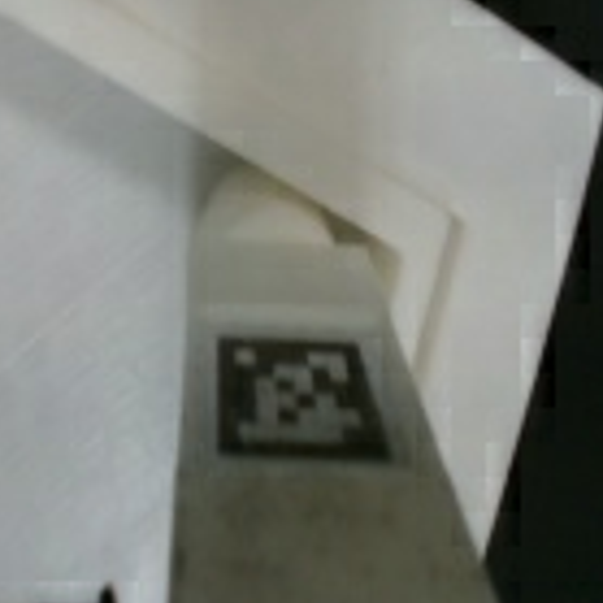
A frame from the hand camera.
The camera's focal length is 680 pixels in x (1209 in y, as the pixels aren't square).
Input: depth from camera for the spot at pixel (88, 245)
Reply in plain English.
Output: It's roughly 0.14 m from the lens.
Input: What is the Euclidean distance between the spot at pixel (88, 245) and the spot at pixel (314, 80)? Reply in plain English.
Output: Somewhere around 0.06 m.
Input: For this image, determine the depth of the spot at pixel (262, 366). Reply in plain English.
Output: Its depth is about 0.09 m.
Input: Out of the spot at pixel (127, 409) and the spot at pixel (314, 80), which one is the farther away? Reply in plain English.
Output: It's the spot at pixel (127, 409).
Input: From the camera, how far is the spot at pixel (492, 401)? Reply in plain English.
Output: The depth is 0.13 m.
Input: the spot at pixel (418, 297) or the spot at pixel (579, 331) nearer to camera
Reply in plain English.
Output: Closer: the spot at pixel (418, 297)
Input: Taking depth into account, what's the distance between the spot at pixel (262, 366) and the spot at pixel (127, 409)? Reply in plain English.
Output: Around 0.07 m.
